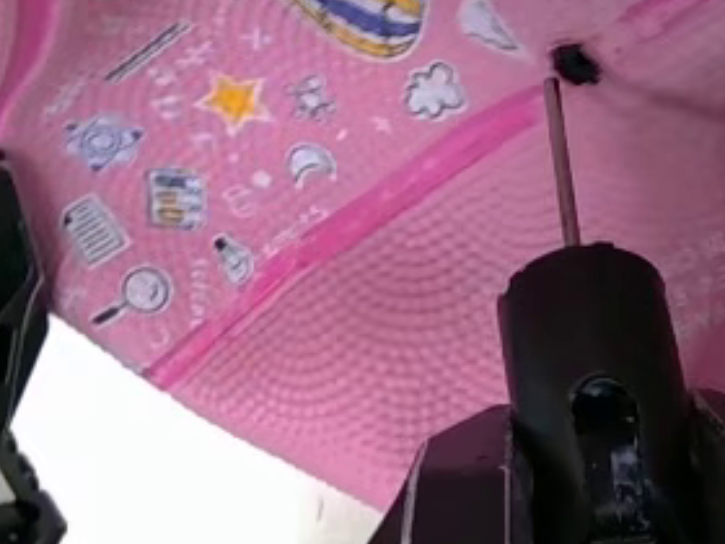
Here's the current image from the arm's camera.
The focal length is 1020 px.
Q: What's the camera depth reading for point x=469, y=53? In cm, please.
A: 13.2 cm
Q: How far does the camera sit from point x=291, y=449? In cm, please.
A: 15.9 cm
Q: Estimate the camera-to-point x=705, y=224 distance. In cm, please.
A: 12.5 cm
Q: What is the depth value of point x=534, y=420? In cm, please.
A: 9.1 cm
